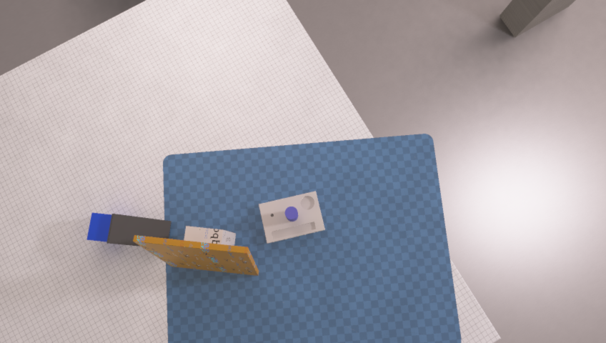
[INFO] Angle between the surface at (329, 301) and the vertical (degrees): 90
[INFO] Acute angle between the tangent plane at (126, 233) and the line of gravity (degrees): 53
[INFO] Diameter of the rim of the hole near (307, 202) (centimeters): 2.7
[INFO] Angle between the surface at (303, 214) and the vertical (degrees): 90
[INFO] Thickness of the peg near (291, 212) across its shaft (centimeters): 2.3
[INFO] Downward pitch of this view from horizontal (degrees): 80
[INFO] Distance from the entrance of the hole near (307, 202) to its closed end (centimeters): 0.5
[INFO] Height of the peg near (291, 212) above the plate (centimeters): 6.2
